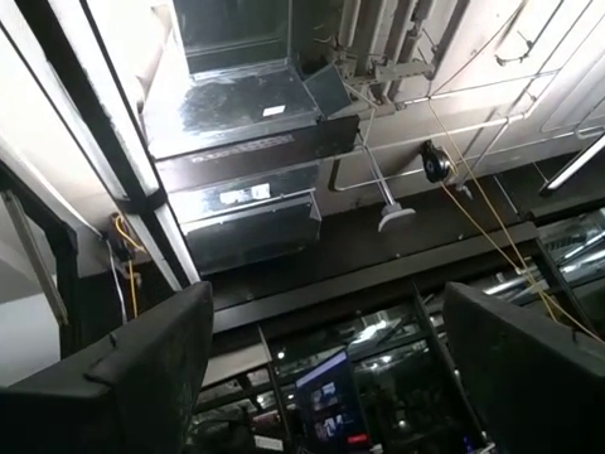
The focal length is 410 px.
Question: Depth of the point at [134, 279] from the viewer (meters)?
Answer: About 3.47 m.

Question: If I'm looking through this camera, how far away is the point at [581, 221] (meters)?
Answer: About 4.52 m.

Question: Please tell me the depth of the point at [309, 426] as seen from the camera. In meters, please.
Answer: About 1.64 m.

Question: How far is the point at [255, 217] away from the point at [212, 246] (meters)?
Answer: About 0.48 m.

